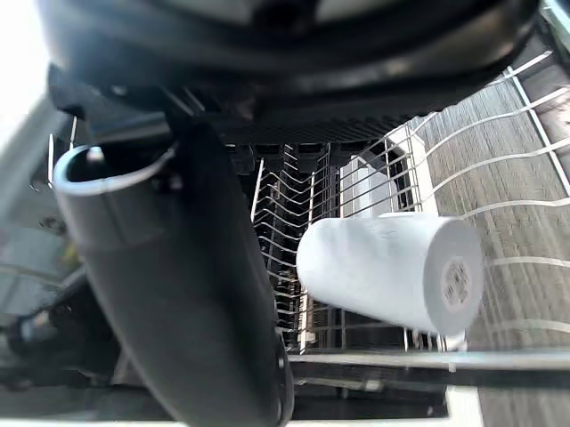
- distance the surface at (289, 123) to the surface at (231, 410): 74mm
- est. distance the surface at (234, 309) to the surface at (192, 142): 37mm
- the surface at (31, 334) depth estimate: 178mm
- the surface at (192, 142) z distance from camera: 53mm
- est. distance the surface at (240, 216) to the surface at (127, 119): 29mm
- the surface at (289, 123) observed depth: 64mm
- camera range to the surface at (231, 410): 69mm
